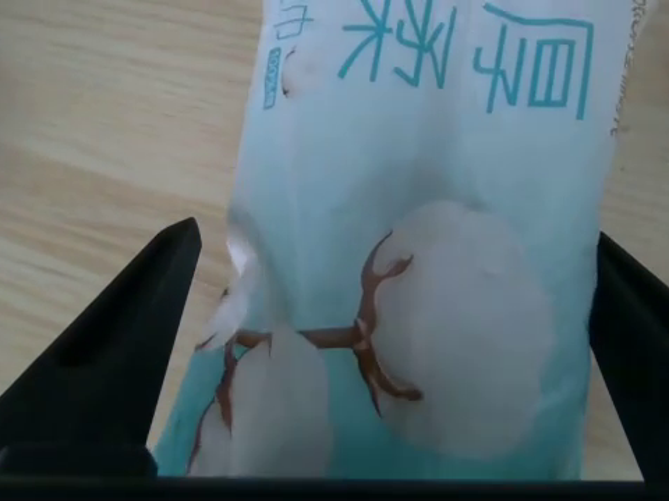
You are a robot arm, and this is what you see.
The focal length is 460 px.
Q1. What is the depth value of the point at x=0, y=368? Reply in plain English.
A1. From where the picture was taken, the point at x=0, y=368 is about 181 millimeters away.

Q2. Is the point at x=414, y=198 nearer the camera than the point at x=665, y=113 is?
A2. yes

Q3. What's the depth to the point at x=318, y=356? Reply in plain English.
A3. From the look of it, the point at x=318, y=356 is 88 millimeters from the camera.

